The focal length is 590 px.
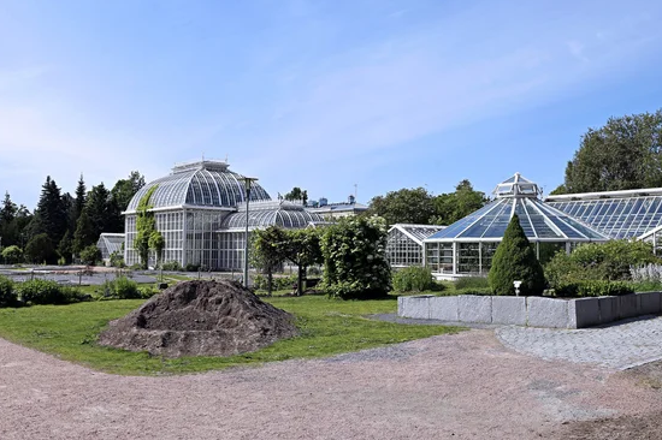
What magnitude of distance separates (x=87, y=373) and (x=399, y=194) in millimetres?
44164

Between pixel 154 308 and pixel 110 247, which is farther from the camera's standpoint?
pixel 110 247

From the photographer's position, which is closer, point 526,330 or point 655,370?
point 655,370

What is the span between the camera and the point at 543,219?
31.1 meters

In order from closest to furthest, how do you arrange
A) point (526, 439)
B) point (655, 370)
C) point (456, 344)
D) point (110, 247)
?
1. point (526, 439)
2. point (655, 370)
3. point (456, 344)
4. point (110, 247)

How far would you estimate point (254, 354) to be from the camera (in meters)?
10.8

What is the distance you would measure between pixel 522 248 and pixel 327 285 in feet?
29.6

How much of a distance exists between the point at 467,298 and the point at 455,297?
326mm

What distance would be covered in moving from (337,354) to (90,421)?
497 cm

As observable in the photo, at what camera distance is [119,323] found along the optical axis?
1273 centimetres

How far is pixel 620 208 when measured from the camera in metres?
34.5

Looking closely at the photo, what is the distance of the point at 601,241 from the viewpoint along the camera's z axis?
29.2m

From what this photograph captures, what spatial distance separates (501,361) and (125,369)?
6135 millimetres

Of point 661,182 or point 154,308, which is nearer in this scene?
point 154,308

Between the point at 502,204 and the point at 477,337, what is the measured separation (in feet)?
72.9

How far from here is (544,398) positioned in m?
7.42

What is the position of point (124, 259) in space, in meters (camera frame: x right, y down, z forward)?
(-20.19, 3.83, 57.61)

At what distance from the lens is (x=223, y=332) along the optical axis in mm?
12003

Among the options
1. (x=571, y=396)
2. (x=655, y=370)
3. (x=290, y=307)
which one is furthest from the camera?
(x=290, y=307)

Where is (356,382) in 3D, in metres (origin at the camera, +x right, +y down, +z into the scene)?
(0.37, 2.34, 8.43)

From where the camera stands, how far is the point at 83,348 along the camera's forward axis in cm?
1159

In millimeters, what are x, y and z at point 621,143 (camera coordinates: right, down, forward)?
(26353, -6924, 53004)

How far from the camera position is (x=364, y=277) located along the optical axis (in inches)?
863
